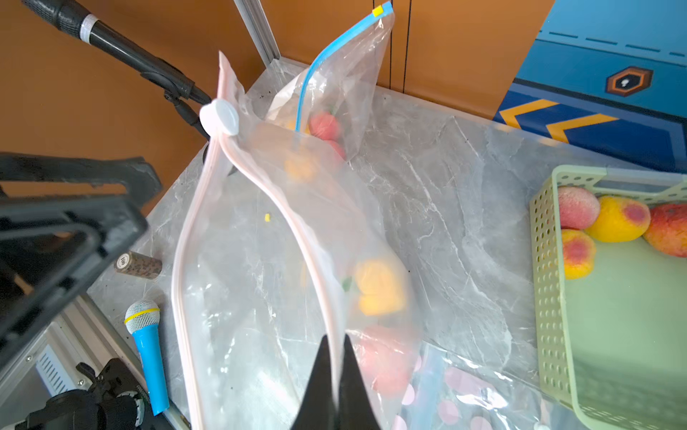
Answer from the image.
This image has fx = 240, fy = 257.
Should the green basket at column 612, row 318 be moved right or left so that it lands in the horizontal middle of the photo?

left

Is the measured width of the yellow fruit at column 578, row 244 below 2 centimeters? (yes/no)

no

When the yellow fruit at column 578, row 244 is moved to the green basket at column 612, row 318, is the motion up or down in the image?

down

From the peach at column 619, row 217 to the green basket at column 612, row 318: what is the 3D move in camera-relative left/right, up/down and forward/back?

0.8 centimeters to the left, then 13.1 centimeters down, then 0.2 centimeters forward

